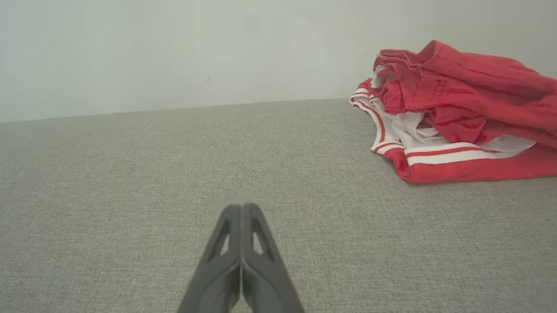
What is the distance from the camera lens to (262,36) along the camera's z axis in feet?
1.959

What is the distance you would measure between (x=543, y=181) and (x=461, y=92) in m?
0.100

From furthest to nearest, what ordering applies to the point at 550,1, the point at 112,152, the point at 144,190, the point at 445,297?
the point at 550,1 → the point at 112,152 → the point at 144,190 → the point at 445,297

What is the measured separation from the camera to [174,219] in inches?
9.02

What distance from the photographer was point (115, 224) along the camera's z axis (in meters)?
0.223

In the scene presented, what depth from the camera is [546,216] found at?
23.5 cm

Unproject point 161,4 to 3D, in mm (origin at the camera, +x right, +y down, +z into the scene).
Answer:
(-200, -258, 568)

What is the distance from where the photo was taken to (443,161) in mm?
265

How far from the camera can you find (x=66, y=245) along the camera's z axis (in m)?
0.205

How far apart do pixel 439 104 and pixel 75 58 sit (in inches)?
24.41

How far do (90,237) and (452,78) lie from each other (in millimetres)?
303

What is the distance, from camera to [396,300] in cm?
17.5

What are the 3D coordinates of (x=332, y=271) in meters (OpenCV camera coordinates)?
(0.033, 0.071, 0.191)

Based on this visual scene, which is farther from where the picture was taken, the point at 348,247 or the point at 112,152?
the point at 112,152

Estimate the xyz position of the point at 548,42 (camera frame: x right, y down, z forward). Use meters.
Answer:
(0.469, -0.197, 0.609)

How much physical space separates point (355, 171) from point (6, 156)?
0.355m

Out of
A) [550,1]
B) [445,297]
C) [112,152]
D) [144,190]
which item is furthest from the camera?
[550,1]

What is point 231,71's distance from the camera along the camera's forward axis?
0.620 metres

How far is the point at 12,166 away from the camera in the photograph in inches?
11.61

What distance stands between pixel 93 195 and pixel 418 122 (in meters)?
0.297

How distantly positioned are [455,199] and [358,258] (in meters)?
0.102

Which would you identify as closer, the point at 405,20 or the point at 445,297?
the point at 445,297

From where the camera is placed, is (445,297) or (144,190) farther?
(144,190)
